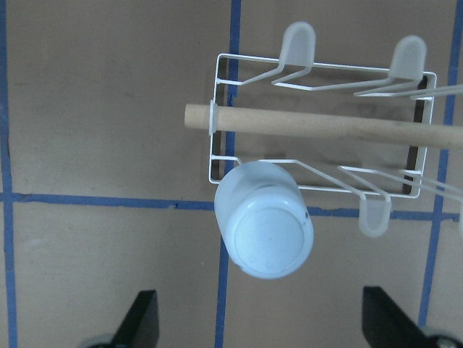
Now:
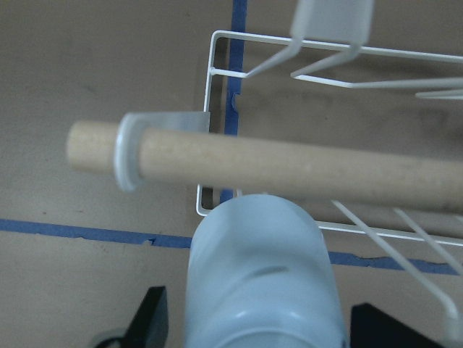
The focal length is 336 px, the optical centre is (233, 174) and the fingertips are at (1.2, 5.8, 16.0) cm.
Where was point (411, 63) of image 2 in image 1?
[348, 72]
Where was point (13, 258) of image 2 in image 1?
[68, 224]
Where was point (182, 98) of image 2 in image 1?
[196, 99]
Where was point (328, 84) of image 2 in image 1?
[296, 88]
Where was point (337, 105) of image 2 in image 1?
[303, 103]
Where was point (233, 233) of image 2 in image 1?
[246, 176]
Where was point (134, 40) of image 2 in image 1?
[161, 61]
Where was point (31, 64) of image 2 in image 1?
[84, 79]
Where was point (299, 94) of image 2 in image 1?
[277, 96]
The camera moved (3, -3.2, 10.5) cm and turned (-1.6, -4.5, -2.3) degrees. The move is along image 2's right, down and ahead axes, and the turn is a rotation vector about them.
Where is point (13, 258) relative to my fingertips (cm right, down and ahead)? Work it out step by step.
Same point in image 1: (68, 224)
Lens distortion: small
Corrected for the turn = (68, 224) rotated by (1.6, 4.5, 2.3) degrees = (98, 207)
Parallax in x = 98 - 13 = 85 px
Pixels from centre = 98 - 233 = -135 px
Depth = (focal length * move right - pixels from centre * move ahead) / parallax = (336 * 3 - (-135) * 10.5) / 85 = (1008 - (-1417.5)) / 85 = 2425.5 / 85 = 28.5 cm
Right of the camera = (x - centre x) * depth / focal length = (13 - 233) * 28.5 / 336 = -18.7 cm
Down from the camera = (y - centre y) * depth / focal length = (258 - 174) * 28.5 / 336 = 7.1 cm
Offset = (right, down, depth) - fingertips = (-18.7, 7.1, 28.5) - (1.2, 5.8, 16.0) = (-19.9, 1.3, 12.5) cm
Is that point where the fingertips would close? no
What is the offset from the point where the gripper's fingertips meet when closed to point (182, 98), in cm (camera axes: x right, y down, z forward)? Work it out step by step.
Same point in image 1: (196, 99)
Lens distortion: small
Corrected for the turn = (196, 99) rotated by (1.6, 4.5, 2.3) degrees = (226, 89)
Parallax in x = 226 - 182 = 44 px
Pixels from centre = 226 - 233 = -7 px
Depth = (focal length * move right - pixels from centre * move ahead) / parallax = (336 * 3 - (-7) * 10.5) / 44 = (1008 - (-73.5)) / 44 = 1081.5 / 44 = 24.6 cm
Right of the camera = (x - centre x) * depth / focal length = (182 - 233) * 24.6 / 336 = -3.7 cm
Down from the camera = (y - centre y) * depth / focal length = (98 - 174) * 24.6 / 336 = -5.6 cm
Offset = (right, down, depth) - fingertips = (-3.7, -5.6, 24.6) - (1.2, 5.8, 16.0) = (-4.9, -11.4, 8.6) cm
Is that point where the fingertips would close? no
